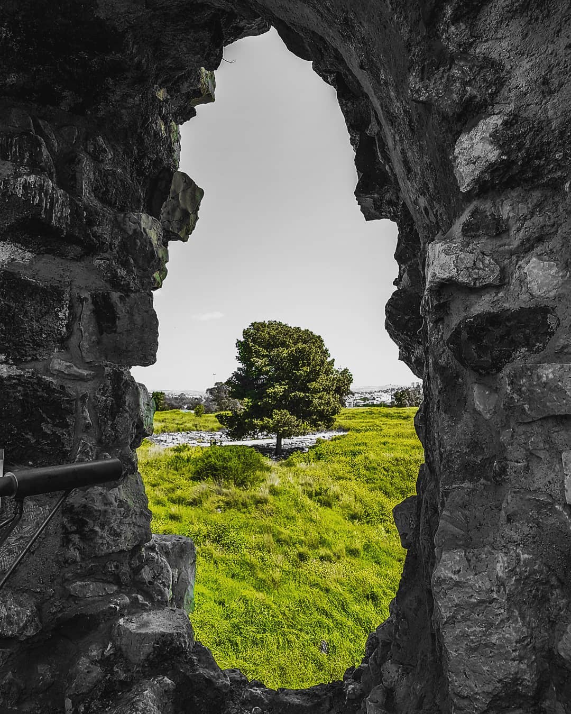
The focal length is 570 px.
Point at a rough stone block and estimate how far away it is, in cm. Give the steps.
Pixel: (480, 629)
Edge pixels: (463, 548), (491, 701)
Size in pixels = sqrt((491 - 463)**2 + (701 - 548)**2) = 156 px
Real size ~ 35.6 cm
Distance = focal length * real size / size in pixels = 570 * 35.6 / 156 = 130.1 cm
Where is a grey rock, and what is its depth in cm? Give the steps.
Pixel: (502, 338)
Edge pixels: (452, 350), (559, 320)
Size in pixels = sqrt((559 - 452)**2 + (350 - 320)**2) = 111 px
Real size ~ 26.3 cm
Distance = focal length * real size / size in pixels = 570 * 26.3 / 111 = 135.1 cm
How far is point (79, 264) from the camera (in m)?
1.801
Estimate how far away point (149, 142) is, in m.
1.945
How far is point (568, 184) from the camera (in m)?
1.326
